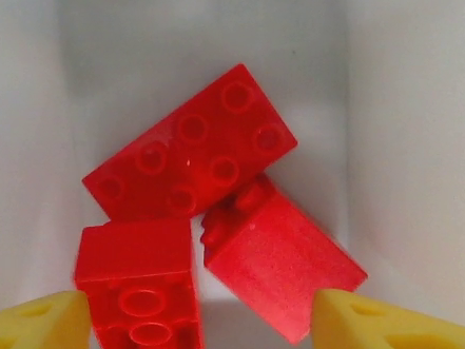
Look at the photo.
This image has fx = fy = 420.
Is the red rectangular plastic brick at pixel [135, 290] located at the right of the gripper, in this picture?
No.

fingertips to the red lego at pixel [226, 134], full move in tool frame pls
Right by 0.8 centimetres, up by 2.5 centimetres, forward by 4.7 centimetres.

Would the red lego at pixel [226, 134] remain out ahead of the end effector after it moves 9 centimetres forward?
No.

